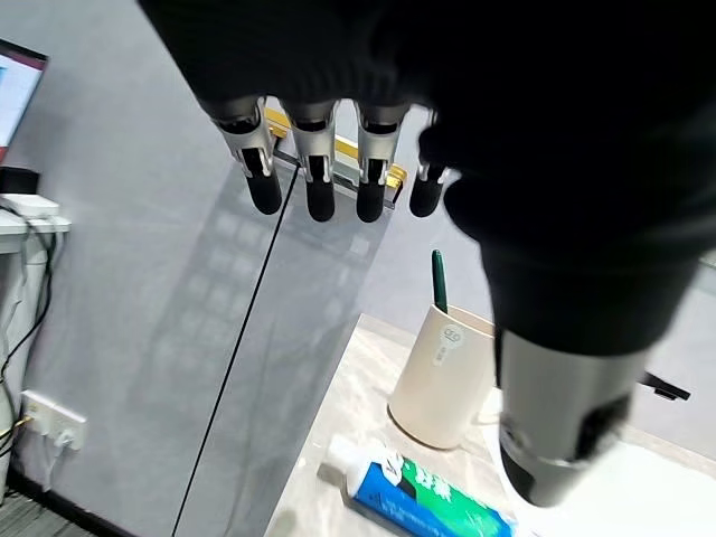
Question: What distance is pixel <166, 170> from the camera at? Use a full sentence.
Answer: Seen from the camera, pixel <166, 170> lies at a depth of 65.2 cm.

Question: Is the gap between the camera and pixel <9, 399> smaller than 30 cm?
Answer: no

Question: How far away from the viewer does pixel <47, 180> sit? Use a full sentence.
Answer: Relative to the camera, pixel <47, 180> sits at a depth of 67.7 cm.

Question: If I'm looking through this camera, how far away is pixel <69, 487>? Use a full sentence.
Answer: The range from the camera to pixel <69, 487> is 76.8 cm.

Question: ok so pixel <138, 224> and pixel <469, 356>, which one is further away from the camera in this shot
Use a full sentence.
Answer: From the camera's viewpoint, the farther of pixel <138, 224> and pixel <469, 356> is pixel <138, 224>.

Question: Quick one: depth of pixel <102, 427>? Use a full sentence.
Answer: The depth of pixel <102, 427> is 74.1 cm.

